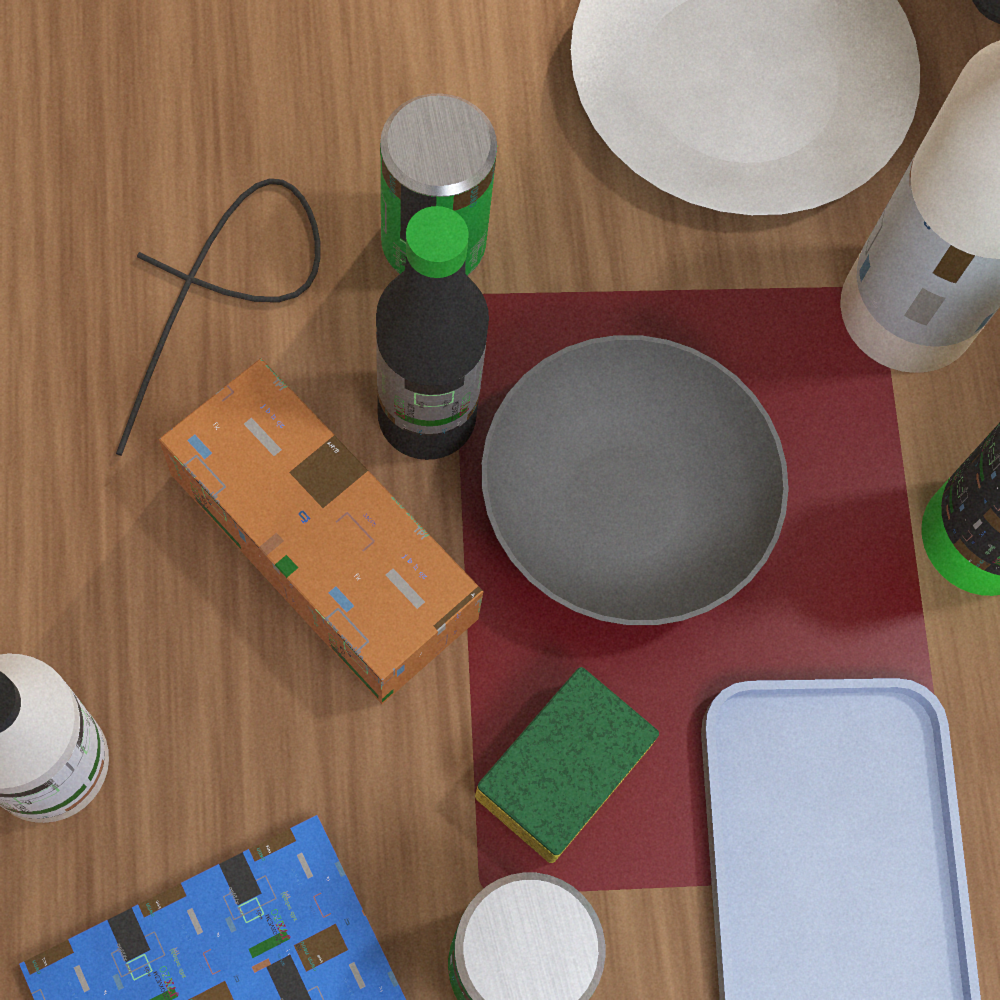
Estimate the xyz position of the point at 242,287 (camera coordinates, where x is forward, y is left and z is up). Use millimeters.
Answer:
(1066, 159, 131)

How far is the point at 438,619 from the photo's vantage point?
94.2cm

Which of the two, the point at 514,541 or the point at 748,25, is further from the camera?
the point at 748,25

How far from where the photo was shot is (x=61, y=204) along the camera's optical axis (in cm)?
107.7

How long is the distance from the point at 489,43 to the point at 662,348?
262 millimetres

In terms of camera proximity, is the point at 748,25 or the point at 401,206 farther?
the point at 748,25

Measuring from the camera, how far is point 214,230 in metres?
1.07

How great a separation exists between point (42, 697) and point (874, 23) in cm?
69.1

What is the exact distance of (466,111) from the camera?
97.7 cm

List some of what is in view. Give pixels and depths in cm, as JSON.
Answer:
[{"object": "box", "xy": [322, 529], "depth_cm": 95.5}, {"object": "can", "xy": [436, 170], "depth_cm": 96.3}]

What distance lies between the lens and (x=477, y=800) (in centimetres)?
96.9

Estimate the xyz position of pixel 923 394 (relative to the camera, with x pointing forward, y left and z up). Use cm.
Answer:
(107.1, -26.3, 6.6)

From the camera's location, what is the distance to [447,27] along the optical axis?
1.14 meters

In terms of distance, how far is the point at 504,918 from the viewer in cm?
84.4

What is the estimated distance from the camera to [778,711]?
39.21 inches

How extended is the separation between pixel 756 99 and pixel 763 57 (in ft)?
0.11

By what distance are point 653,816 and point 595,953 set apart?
0.15 m

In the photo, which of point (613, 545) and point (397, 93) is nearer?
point (613, 545)
